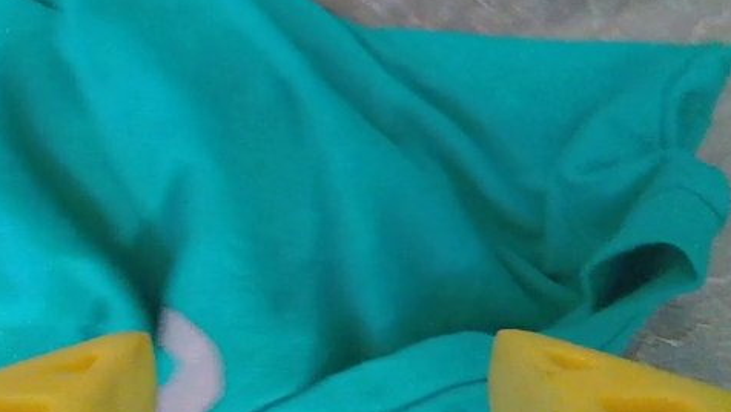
- Determine the left-right offset of the teal cloth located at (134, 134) from the fingertips. A rough figure will do.
- left 0.05 meters
- Going 0.14 meters along the direction the fingers point: short of the teal cloth still? (yes/no)
- no
